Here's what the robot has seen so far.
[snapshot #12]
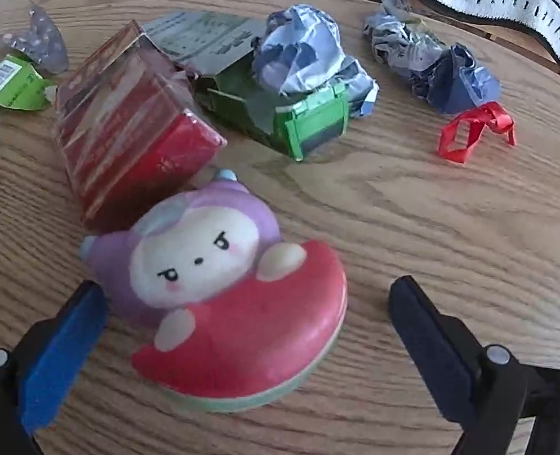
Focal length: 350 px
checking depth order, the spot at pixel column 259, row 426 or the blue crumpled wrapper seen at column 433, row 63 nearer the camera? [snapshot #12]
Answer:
Pretty sure it's the spot at pixel column 259, row 426.
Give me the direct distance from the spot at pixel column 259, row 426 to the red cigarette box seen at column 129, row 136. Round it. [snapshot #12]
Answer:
I get 11 cm.
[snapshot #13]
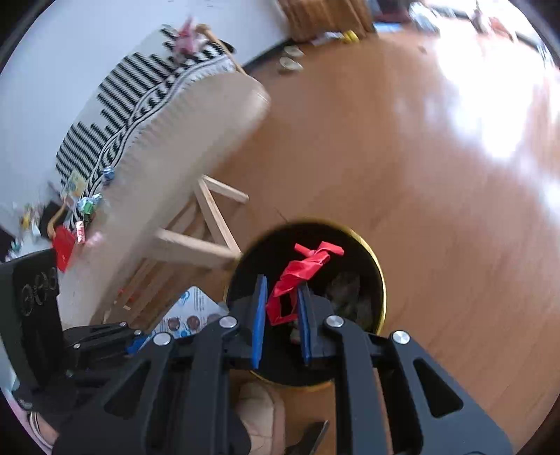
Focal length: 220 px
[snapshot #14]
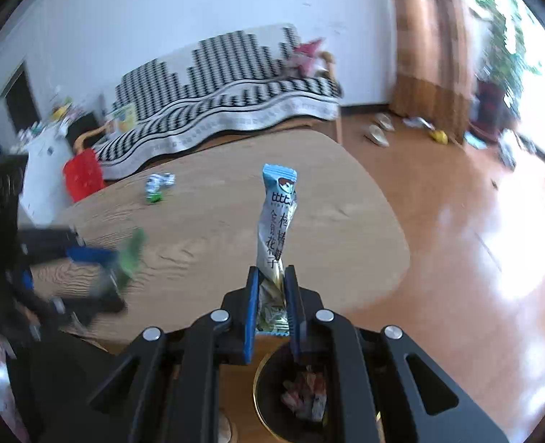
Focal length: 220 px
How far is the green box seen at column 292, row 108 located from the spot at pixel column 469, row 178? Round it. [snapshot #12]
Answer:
Estimated: 11 cm.
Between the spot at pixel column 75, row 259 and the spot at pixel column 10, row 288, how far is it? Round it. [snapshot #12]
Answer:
~3 cm
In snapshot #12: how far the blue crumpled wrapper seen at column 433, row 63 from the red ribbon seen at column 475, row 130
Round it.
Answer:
It's about 5 cm.
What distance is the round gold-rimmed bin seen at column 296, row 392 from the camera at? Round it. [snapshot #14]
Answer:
Depth: 42 cm.
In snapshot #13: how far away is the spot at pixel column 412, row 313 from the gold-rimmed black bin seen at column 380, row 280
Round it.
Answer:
Approximately 28 cm.
